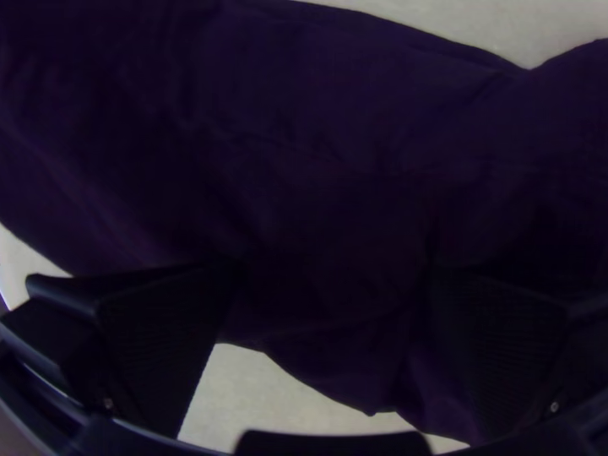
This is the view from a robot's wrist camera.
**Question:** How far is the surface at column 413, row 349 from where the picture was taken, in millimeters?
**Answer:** Roughly 102 mm.

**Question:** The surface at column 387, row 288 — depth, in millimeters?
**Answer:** Roughly 102 mm.

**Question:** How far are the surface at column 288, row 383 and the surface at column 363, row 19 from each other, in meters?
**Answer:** Roughly 0.177 m.

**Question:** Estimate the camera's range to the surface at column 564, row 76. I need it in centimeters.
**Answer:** Roughly 7.0 cm.

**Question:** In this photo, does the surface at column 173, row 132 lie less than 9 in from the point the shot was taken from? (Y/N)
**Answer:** Y.

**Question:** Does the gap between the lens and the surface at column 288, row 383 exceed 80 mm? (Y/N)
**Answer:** Y.

